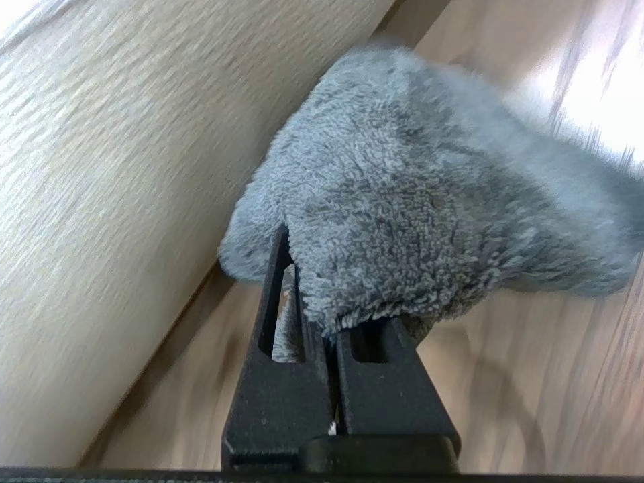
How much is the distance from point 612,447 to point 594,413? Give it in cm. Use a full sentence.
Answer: A string stretched from point 612,447 to point 594,413 would measure 1.6 centimetres.
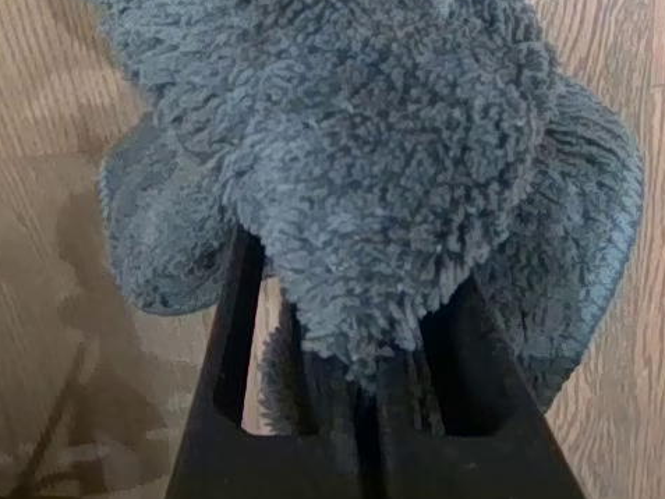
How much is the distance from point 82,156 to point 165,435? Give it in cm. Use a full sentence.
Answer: A string stretched from point 82,156 to point 165,435 would measure 18.5 centimetres.
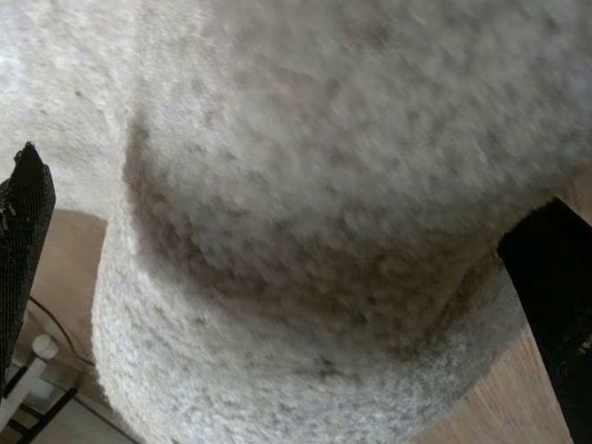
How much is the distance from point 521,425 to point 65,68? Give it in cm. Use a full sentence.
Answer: A string stretched from point 521,425 to point 65,68 would measure 37.0 centimetres.
